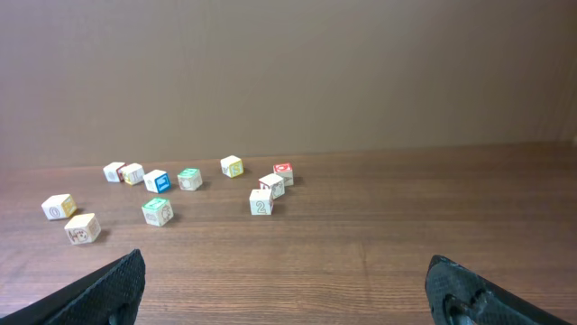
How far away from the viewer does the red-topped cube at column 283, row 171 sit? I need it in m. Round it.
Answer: 0.50 metres
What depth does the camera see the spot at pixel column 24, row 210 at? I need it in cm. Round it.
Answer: 51 centimetres
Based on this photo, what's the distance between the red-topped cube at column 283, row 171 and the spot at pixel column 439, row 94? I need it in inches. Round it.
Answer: 14 inches
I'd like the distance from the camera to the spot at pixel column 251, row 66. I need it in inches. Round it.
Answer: 22 inches
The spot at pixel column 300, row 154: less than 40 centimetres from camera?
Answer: No
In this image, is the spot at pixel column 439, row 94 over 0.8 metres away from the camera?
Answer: No
